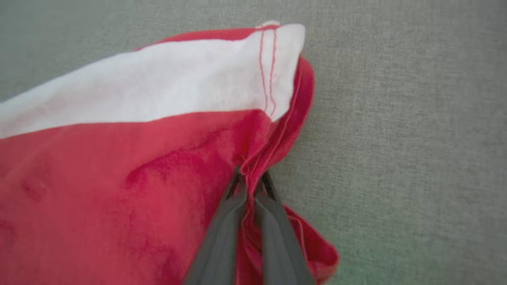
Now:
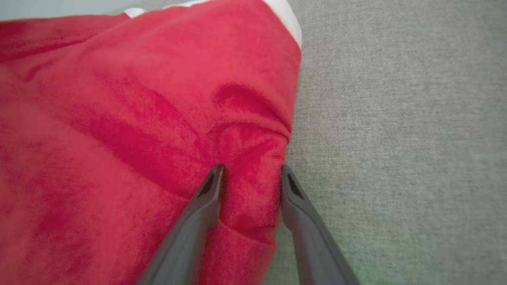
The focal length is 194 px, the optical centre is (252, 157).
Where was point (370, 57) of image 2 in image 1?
[378, 177]
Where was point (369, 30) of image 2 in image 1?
[387, 133]
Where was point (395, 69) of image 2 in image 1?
[403, 205]
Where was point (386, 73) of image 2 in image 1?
[390, 207]
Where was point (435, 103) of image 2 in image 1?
[433, 263]
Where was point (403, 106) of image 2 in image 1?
[397, 258]
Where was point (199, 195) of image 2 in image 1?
on the gripper
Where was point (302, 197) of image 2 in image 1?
on the gripper
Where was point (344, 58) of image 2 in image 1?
[346, 169]
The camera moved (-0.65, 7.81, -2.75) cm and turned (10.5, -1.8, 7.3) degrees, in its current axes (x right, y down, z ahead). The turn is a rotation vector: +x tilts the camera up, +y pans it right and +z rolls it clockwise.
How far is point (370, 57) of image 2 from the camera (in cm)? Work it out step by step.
In image 1: (378, 177)
Lens distortion: small
With the camera's turn undone = (378, 177) rotated by (-10.5, 1.8, -7.3) degrees = (395, 197)
Shift in y = 197 − 57 = 140 px
Pixels from centre = 197 − 157 = 40 px
Depth = (focal length × move down − pixels from centre × move ahead) / shift = (194 × 7.81 − 40 × (-2.75)) / 140 = (1515.14 − (-110)) / 140 = 1625.14 / 140 = 11.6 cm
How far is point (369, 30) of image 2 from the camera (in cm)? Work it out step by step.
In image 1: (387, 133)
Lens distortion: small
With the camera's turn undone = (387, 133) rotated by (-10.5, 1.8, -7.3) degrees = (392, 151)
Shift in y = 151 − 30 = 121 px
Pixels from centre = 151 − 157 = -6 px
Depth = (focal length × move down − pixels from centre × move ahead) / shift = (194 × 7.81 − (-6) × (-2.75)) / 121 = (1515.14 − 16.5) / 121 = 1498.64 / 121 = 12.4 cm
